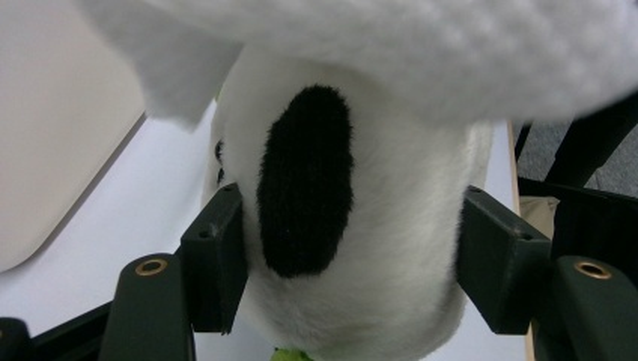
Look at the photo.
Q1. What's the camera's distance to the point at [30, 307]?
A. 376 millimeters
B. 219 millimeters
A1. B

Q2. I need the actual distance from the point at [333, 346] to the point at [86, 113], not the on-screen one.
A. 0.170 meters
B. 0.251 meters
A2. B

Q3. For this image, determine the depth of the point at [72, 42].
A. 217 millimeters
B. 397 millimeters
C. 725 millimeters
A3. A

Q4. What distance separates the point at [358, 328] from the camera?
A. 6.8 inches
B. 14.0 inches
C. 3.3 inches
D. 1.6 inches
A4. C

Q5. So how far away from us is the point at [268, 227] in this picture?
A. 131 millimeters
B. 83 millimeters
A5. B

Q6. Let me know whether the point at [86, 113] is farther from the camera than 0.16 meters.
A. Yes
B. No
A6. A

